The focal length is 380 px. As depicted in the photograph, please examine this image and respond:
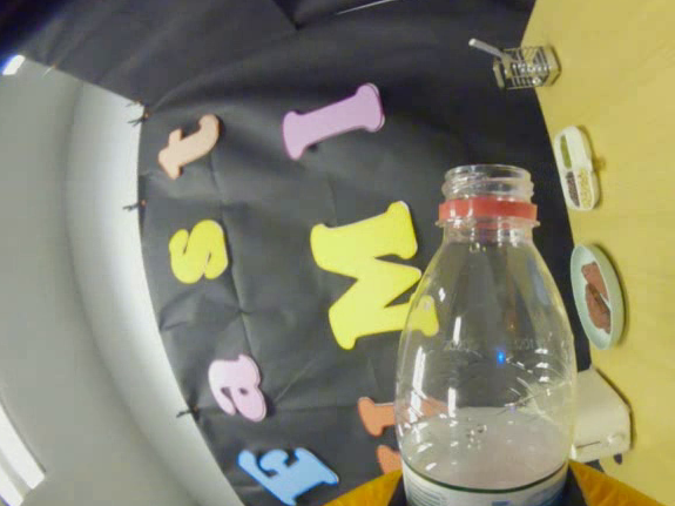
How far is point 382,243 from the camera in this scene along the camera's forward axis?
95.5cm

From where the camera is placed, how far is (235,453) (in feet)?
4.079

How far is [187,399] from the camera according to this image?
1.315m

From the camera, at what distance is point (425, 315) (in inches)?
4.11

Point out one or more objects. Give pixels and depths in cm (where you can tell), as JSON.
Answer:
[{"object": "clear plastic bottle", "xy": [486, 350]}, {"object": "small wire holder", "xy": [528, 66]}, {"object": "white box", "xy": [600, 418], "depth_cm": 45.0}]

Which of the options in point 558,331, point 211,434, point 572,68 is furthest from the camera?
point 211,434

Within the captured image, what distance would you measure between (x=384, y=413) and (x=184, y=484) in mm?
1543

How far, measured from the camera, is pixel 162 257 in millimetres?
1315

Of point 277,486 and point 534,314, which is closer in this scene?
point 534,314

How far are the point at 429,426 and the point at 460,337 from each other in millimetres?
31

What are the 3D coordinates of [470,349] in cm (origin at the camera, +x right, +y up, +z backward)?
(3.4, -2.9, -9.2)

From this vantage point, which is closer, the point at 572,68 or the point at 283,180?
the point at 572,68

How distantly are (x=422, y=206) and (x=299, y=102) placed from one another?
1.736ft

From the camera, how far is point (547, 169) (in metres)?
0.784

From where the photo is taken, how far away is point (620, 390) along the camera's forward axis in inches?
18.57

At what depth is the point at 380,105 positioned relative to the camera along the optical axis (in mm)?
961

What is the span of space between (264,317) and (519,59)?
0.980 m

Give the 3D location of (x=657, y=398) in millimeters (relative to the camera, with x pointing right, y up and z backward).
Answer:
(411, -214, -339)
